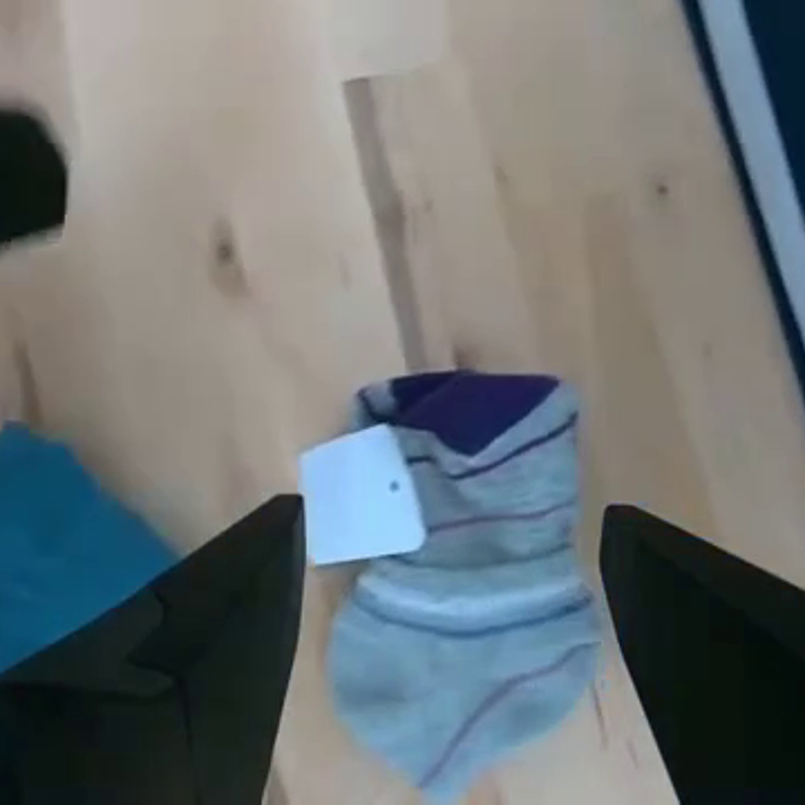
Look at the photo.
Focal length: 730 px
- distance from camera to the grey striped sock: 198 mm
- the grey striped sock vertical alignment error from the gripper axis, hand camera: down by 59 mm
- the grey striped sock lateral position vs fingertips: right by 10 mm
